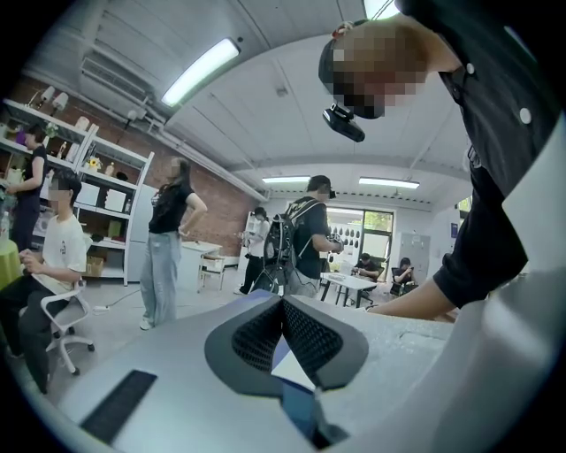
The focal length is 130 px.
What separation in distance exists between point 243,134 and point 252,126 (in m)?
0.293

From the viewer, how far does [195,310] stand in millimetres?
1518

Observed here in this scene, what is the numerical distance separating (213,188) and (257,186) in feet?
5.792

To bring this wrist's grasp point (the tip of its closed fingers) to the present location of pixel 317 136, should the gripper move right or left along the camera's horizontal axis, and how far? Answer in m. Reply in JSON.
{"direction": "right", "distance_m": 0.583}

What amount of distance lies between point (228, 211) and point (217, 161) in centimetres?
154.1

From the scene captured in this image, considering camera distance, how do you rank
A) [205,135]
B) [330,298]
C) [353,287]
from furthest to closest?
1. [330,298]
2. [205,135]
3. [353,287]

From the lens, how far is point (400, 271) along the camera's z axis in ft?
8.266

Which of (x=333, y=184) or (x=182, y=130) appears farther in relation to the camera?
(x=333, y=184)

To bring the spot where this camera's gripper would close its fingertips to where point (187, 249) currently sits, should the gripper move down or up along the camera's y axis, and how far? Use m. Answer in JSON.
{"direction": "down", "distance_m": 0.327}

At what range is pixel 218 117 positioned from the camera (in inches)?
70.61

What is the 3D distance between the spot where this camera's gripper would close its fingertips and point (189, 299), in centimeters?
246.0

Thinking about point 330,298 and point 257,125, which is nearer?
point 257,125

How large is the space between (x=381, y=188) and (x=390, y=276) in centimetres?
266.6

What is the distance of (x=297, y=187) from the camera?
4389 mm

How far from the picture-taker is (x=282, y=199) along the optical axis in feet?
16.551

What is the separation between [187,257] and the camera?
2.022 meters

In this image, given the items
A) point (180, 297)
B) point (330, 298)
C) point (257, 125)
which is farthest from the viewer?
point (330, 298)

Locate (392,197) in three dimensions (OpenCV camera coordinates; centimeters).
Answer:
(345.1, -96.5, 349.1)

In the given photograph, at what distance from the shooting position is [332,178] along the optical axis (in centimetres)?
335.2

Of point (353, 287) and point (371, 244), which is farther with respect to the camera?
point (371, 244)

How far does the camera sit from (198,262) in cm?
205.6

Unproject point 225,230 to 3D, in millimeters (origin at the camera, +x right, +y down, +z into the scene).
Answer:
(-1812, 73, 3984)

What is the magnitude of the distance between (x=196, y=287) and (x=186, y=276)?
0.888ft

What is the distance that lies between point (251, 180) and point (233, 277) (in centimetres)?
314.5

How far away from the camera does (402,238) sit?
9.673 ft

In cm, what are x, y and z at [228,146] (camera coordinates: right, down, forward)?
(-123.6, -186.1, 264.0)

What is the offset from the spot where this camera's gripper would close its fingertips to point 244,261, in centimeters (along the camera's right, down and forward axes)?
(-122.6, 100.2, 396.3)
